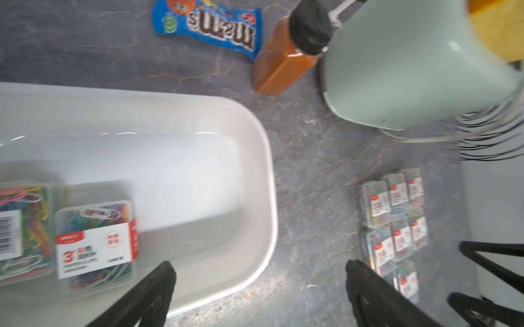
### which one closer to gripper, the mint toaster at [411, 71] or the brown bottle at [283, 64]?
the brown bottle

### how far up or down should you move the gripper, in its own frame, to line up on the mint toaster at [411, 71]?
up 8.4 cm

